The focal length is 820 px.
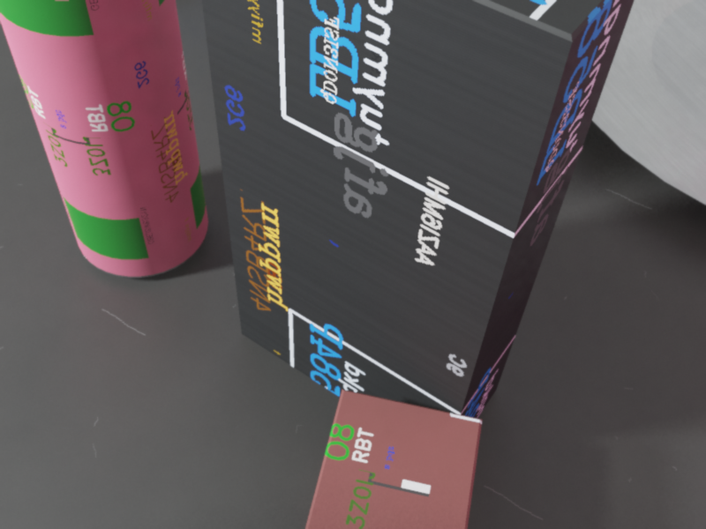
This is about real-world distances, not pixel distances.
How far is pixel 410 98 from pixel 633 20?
309 millimetres

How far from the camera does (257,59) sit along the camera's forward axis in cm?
19.9

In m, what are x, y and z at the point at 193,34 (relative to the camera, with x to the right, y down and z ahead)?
(-0.083, -0.120, 0.427)

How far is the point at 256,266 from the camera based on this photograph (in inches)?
10.59

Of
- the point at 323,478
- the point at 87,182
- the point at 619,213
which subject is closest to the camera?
the point at 323,478

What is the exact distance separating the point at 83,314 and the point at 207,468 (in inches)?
3.27

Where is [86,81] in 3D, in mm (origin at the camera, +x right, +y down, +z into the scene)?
(-80, -55, 246)

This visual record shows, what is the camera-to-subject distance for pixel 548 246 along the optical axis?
0.35 m

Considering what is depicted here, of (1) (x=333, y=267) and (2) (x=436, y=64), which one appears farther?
(1) (x=333, y=267)

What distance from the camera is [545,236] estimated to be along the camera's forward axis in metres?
0.23

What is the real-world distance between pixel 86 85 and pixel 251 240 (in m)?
0.07

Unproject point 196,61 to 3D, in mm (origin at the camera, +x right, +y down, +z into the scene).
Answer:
(-79, -103, 413)

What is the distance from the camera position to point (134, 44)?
243 mm

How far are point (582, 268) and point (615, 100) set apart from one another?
0.319ft

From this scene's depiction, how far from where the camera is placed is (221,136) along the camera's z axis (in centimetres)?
23.1

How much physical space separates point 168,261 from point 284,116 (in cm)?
13.0

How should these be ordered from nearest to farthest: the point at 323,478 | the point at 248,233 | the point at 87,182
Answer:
the point at 323,478
the point at 248,233
the point at 87,182

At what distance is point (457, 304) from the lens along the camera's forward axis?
0.22 m

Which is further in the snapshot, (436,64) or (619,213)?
(619,213)

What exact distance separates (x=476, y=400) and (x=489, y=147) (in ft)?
0.39

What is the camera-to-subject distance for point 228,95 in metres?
0.22

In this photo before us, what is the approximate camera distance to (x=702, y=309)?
328mm

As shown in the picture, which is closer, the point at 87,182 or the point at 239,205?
the point at 239,205
